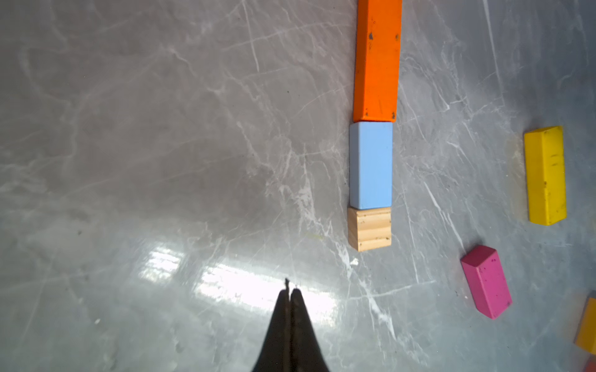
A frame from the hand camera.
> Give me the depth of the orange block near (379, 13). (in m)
0.147 metres
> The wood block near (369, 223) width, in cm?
3.3 centimetres
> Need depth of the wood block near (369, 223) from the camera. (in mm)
158 millimetres
